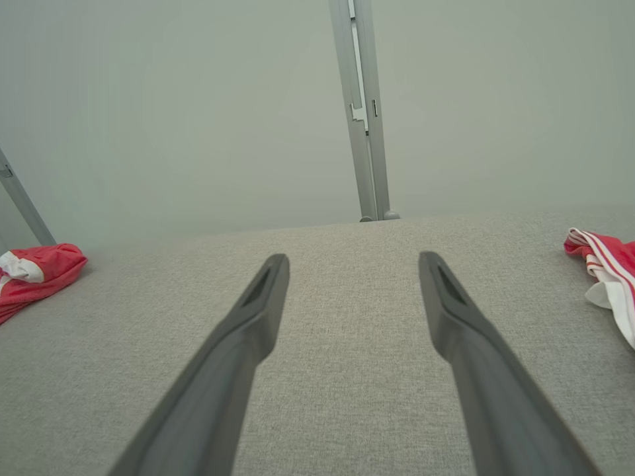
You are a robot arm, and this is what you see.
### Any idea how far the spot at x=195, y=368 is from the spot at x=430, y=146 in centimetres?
72.7 cm

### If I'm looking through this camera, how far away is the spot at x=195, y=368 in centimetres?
7.0 cm

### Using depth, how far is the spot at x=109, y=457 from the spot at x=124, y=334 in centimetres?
13.4 cm

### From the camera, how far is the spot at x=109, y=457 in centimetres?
23.2 cm

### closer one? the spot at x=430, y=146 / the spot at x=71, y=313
The spot at x=71, y=313

